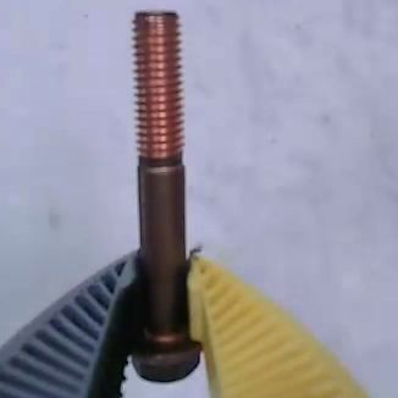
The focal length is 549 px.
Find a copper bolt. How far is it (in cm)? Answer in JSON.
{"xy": [158, 155], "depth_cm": 10.8}
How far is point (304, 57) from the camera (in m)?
0.200
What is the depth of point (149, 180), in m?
0.110
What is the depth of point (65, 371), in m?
0.085
